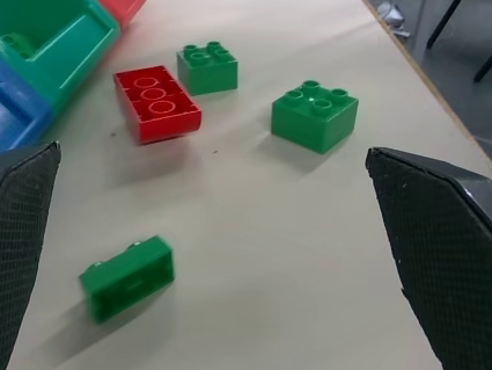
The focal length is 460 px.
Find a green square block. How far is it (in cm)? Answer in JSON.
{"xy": [313, 117], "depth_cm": 22.3}
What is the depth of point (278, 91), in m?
0.288
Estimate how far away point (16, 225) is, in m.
0.076
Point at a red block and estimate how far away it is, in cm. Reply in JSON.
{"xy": [158, 109], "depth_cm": 24.0}
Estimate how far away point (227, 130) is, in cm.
25.2
